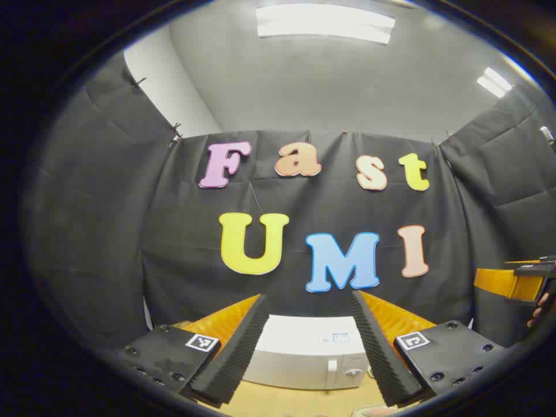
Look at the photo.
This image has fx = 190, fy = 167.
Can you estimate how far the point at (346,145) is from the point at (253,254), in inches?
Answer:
About 36.2 inches
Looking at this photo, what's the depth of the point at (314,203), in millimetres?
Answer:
About 929 millimetres
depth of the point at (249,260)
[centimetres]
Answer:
About 83.6 centimetres
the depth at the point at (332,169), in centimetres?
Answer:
About 99.4 centimetres
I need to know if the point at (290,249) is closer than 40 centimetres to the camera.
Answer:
No
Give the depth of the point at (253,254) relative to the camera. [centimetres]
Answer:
About 85.5 centimetres
